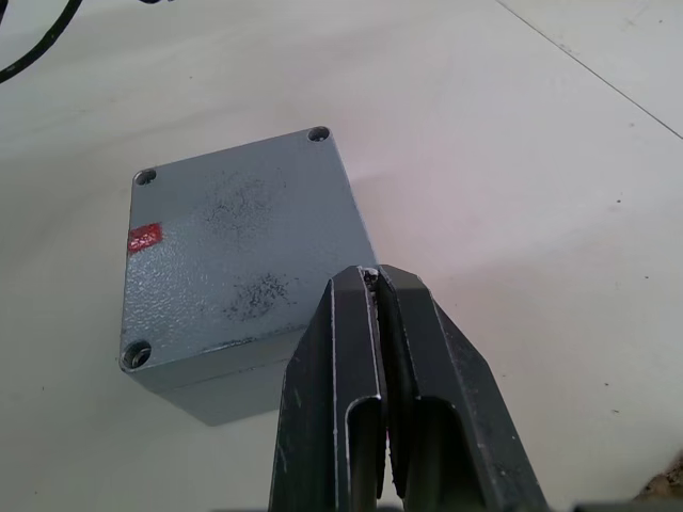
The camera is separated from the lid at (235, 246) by 121 mm.
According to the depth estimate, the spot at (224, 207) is 131 mm from the camera.
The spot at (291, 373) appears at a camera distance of 65 mm.
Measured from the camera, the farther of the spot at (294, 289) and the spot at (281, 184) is the spot at (281, 184).
